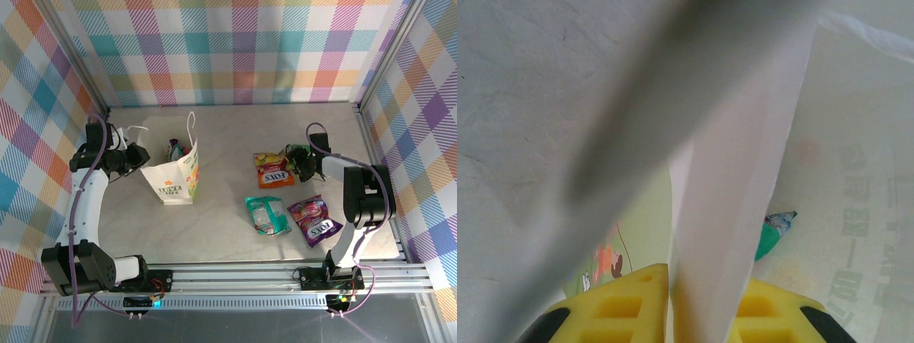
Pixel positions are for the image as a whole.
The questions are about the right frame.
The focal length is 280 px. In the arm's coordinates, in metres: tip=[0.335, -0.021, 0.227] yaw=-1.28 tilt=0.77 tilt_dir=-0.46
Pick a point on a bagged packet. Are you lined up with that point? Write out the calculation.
Bagged packet: at (772, 231)
Going straight down, the gripper lands at: (563, 224)
Offset right in the image ≈ 0.144 m
Offset up in the image ≈ -0.004 m
Image right, in the arm's axes = (cos(yaw), sin(yaw)) = (cos(-1.28), sin(-1.28)) = (0.287, -0.958)
Image up, in the arm's axes = (-sin(yaw), cos(yaw)) = (0.958, 0.287)
Move = offset right × image right + offset up × image up = 0.144 × (0.287, -0.958) + (-0.004) × (0.958, 0.287) = (0.037, -0.139) m
Goal = tip + move = (0.335, -0.021) + (0.037, -0.139) = (0.372, -0.160) m
Distance to move = √(0.037² + (-0.139)²) = 0.144 m
Lined up (within 0.02 m)? 0.144 ≥ 0.02, so no
